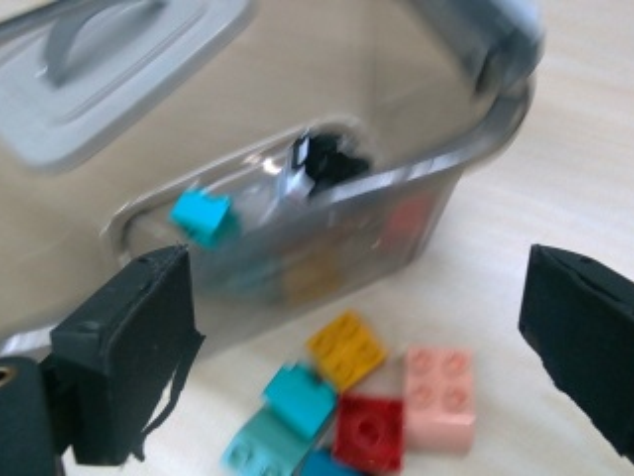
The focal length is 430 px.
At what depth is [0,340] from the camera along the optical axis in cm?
12.6

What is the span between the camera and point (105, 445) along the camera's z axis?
66mm

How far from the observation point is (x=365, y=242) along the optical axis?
0.19m

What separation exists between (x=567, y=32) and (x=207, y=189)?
29.1 centimetres

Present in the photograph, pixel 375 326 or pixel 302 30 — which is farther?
pixel 302 30

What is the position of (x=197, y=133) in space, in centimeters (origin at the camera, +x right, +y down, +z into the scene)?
(-9.0, -7.8, 32.3)

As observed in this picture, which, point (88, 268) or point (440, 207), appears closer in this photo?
point (440, 207)

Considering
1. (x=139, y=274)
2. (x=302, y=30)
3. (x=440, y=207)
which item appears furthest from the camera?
(x=302, y=30)

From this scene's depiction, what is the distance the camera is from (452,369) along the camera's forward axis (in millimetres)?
206

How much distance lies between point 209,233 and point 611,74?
29.5 cm

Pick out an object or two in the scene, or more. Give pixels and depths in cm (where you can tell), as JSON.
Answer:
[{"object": "red brick", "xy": [367, 433], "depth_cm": 20.3}, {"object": "bin wall", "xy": [367, 233]}, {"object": "pink brick", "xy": [438, 385], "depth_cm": 20.6}, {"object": "yellow brick", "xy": [347, 350], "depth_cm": 22.0}]

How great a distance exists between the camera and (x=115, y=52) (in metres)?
0.36

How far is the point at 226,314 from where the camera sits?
0.20 metres

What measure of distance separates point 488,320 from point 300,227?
15.4 cm

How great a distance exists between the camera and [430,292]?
24.7cm

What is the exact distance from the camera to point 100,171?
0.32 meters

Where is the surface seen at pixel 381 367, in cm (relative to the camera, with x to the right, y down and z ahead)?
(3.5, 7.0, 23.3)

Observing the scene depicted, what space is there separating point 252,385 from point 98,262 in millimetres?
136
